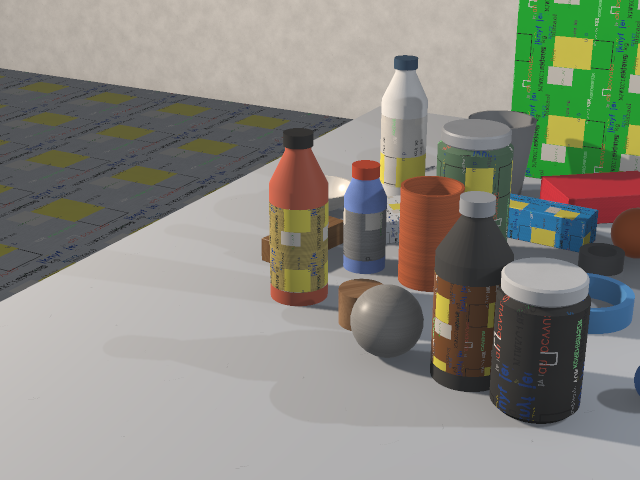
Operator: Along the viewing direction, how far away is the bottle seen at x=365, y=220?
Robot: The bottle seen at x=365, y=220 sits about 112.9 centimetres away.
Operator: What distance is the ball seen at x=387, y=321 from the camera at?
Robot: The ball seen at x=387, y=321 sits about 93.9 centimetres away.
Operator: Give the depth of point x=387, y=104 relative to the camera.
Robot: The depth is 134.0 centimetres.
Operator: Pick the farther one: point x=547, y=321 or point x=62, y=143.
Robot: Point x=62, y=143.
Operator: What's the length of the vector from the bottle seen at x=365, y=220 to the ball seen at x=387, y=321?
Robot: Roughly 21.1 centimetres.
Operator: For this image, determine the depth of point x=386, y=68.
Robot: About 390.1 centimetres.
Operator: Is point x=594, y=457 further away from the camera than point x=612, y=233?
Robot: nope
Operator: What distance separates point x=325, y=243 from point x=547, y=321?
Robot: My estimate is 30.0 centimetres.
